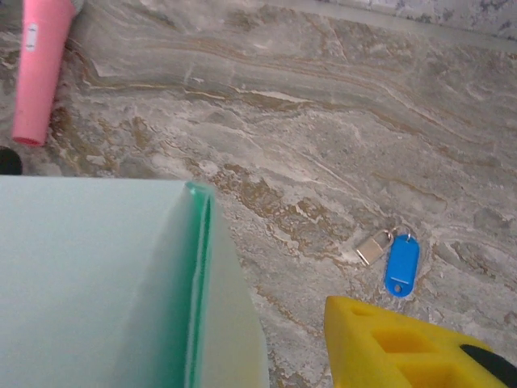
Would moving the pink cylinder at [47, 18] a bit to the right, as the camera sees it, bring it sideways closer to the blue tag at [402, 262]?
a: no
b: yes
=> b: yes
Which side of the pink cylinder at [47, 18] do I nudge, right or left, so it ends up farther from the middle of the image?
a: left
b: right
=> b: right
To find the blue tag at [402, 262] in a copy of this photo flipped top-to-bottom, should you look on the right or left?
a: left
b: right
=> b: right
